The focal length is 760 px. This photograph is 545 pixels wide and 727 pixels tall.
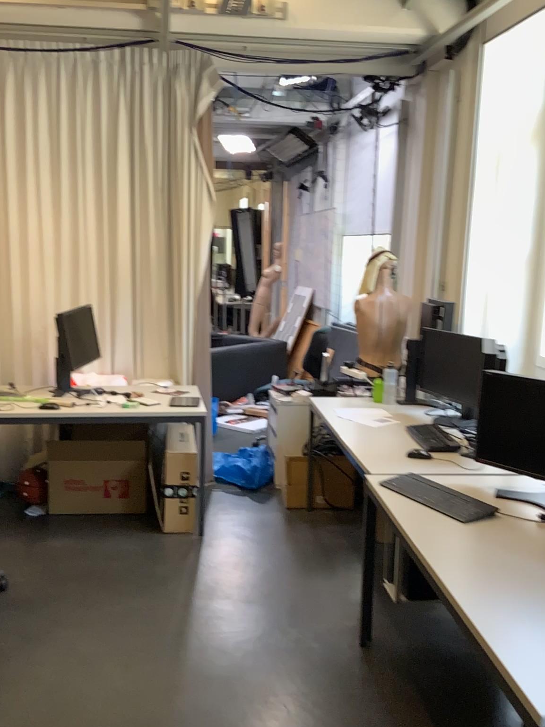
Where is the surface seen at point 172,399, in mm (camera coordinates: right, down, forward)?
(-637, 228, 4803)

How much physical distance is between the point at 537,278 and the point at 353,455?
1.96 meters

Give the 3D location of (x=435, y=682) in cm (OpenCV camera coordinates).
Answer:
(62, 123, 289)

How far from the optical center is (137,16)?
13.6ft

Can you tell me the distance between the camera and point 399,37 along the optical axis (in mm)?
4441

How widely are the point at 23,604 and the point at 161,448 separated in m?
1.36

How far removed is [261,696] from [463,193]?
3130 millimetres

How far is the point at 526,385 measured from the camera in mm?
2785

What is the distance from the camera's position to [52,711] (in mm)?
2625

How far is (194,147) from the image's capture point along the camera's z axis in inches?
192

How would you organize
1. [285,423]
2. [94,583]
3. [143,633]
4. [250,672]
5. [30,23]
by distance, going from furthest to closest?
[285,423]
[30,23]
[94,583]
[143,633]
[250,672]

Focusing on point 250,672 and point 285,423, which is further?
point 285,423

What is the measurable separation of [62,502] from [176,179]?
216 cm

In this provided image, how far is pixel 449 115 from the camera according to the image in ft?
15.0

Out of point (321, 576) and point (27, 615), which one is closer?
point (27, 615)

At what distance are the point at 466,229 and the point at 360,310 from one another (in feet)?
2.70

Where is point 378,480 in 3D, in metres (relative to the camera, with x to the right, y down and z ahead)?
(0.42, 0.46, 2.97)

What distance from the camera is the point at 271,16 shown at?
419 cm

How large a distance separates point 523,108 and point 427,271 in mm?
1102

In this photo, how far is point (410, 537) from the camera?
8.03ft

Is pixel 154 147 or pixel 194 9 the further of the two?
pixel 154 147

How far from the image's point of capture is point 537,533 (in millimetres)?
2460

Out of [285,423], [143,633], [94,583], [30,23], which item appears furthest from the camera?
[285,423]
